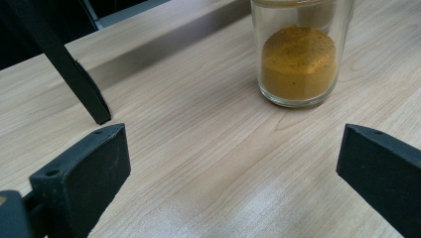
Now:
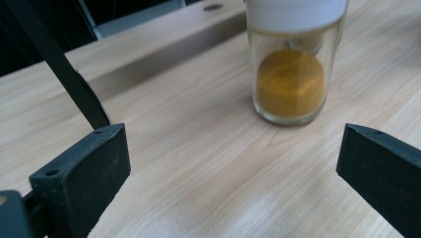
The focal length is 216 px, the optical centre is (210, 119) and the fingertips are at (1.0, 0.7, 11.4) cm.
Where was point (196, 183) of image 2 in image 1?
[198, 170]
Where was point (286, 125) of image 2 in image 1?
[294, 107]
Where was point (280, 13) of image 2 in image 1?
out of view
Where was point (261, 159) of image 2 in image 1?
[268, 143]
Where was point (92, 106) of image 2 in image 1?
[92, 96]
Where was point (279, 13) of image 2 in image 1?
out of view
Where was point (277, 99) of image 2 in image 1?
[284, 80]
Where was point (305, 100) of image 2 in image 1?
[314, 80]
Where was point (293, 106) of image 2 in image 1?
[301, 87]
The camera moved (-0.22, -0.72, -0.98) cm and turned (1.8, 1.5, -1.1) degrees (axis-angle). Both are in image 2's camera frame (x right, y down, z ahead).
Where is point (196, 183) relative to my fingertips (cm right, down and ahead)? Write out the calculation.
Match in image 1: (198, 170)
Lens distortion: small
With the camera's turn undone = (198, 170) rotated by (-1.8, -1.5, 1.1) degrees = (191, 177)
Shift in y = 177 - 183 = -6 px, too small to triangulate
Depth ≈ 15.6 cm
Right of the camera = (x - centre x) · depth / focal length = (196 - 210) · 15.6 / 216 = -1.0 cm
Down from the camera = (y - centre y) · depth / focal length = (183 - 119) · 15.6 / 216 = 4.6 cm
From the fingertips = (right, down, depth) - fingertips = (-1.0, 4.6, 15.6) - (1.0, 0.7, 11.4) = (-2.0, 3.9, 4.2) cm
Would the fingertips close on that exact spot? no
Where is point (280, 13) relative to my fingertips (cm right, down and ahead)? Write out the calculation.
Match in image 1: out of view, so can't triangulate
Depth ≈ 13.1 cm
Right of the camera = (x - centre x) · depth / focal length = (280 - 210) · 13.1 / 216 = 4.2 cm
Down from the camera = (y - centre y) · depth / focal length = (13 - 119) · 13.1 / 216 = -6.4 cm
From the fingertips = (right, down, depth) - fingertips = (4.2, -6.4, 13.1) - (1.0, 0.7, 11.4) = (3.2, -7.1, 1.7) cm
Would the fingertips close on that exact spot? no
